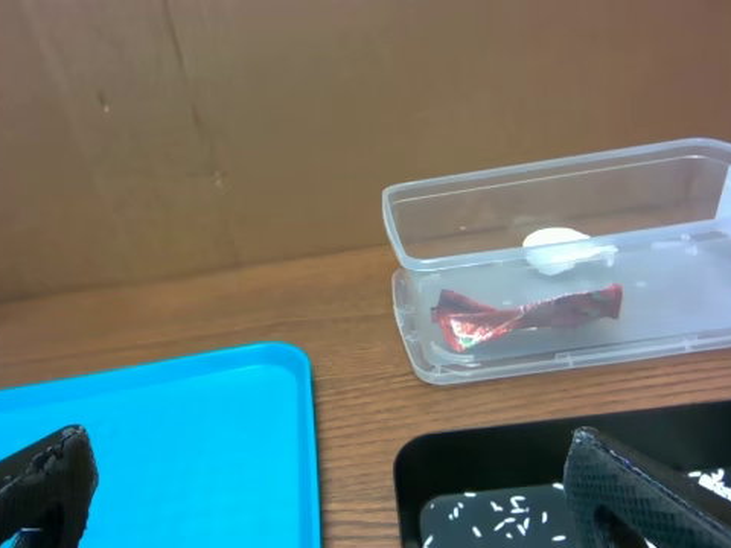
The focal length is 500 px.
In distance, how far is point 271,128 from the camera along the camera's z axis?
0.563 metres

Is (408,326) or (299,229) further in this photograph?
(299,229)

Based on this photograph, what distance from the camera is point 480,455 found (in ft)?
0.939

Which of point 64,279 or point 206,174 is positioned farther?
point 64,279

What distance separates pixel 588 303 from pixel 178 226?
477 millimetres

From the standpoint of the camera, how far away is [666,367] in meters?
0.374

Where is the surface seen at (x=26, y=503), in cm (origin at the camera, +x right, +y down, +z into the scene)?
(-5.1, 3.5, 7.1)

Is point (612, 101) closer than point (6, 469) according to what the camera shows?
No

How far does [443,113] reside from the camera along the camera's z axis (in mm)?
567

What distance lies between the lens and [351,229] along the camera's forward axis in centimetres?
62.5

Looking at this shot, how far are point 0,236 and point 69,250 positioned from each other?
91 mm

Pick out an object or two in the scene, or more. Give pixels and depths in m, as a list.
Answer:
- red wrapper [524,317]: 0.368 m

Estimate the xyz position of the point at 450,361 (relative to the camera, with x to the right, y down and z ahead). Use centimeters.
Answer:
(6.4, 6.7, 38.7)

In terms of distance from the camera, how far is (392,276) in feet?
1.838

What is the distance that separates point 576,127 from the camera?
1.912 feet

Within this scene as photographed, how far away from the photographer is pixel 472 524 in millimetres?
275

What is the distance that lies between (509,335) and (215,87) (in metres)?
0.408

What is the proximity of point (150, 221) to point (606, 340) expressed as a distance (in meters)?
0.521
